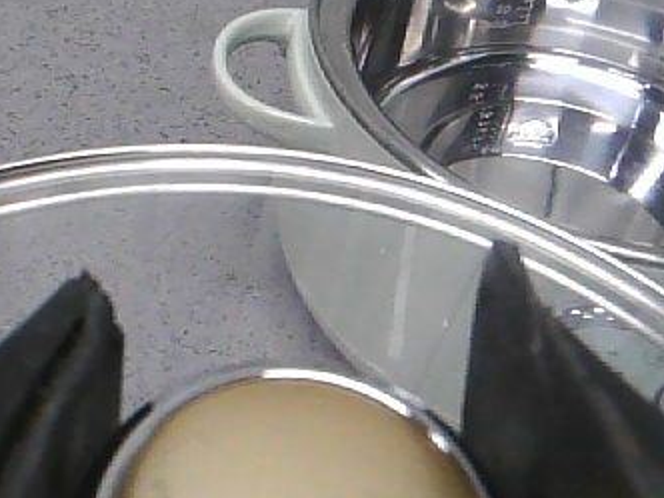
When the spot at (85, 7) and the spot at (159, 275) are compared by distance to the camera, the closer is the spot at (159, 275).
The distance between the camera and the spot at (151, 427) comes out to 0.10 m.
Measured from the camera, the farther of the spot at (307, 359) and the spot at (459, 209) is the spot at (307, 359).
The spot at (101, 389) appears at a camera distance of 0.11 m.
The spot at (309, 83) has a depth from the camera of 0.35 m.
